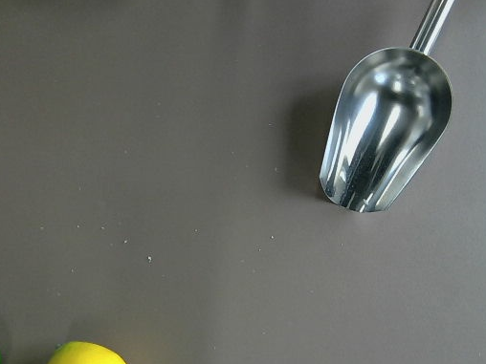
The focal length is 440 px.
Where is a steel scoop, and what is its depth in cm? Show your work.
Pixel: (391, 116)
Edges: (352, 70), (450, 95)
Apparent span = √((450 − 352)² + (95 − 70)²) = 101 px
True span ≈ 8.7 cm
Depth = focal length × true span / apparent span = 440 × 8.7 / 101 = 37.9 cm
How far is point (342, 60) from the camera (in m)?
0.430
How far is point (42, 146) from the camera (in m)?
0.412
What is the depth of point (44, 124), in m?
0.414
